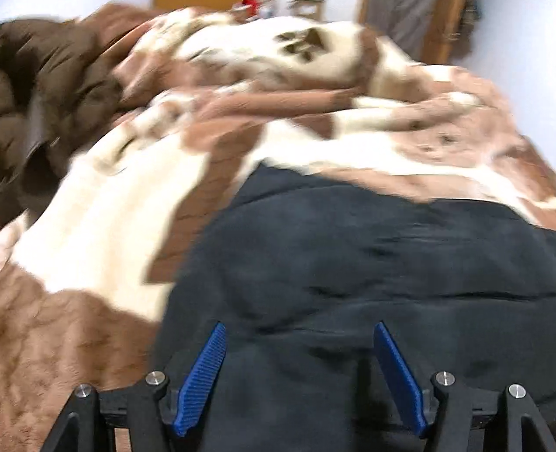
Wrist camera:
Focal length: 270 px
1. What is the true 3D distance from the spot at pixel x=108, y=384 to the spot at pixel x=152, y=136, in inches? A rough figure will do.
15 inches
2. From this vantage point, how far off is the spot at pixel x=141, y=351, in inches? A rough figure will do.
7 inches
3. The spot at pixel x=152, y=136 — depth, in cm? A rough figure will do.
40 centimeters
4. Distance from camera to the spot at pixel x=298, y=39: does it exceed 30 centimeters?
Yep
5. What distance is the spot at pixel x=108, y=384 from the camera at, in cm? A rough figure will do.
15 centimeters
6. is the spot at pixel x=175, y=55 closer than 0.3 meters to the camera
Nope
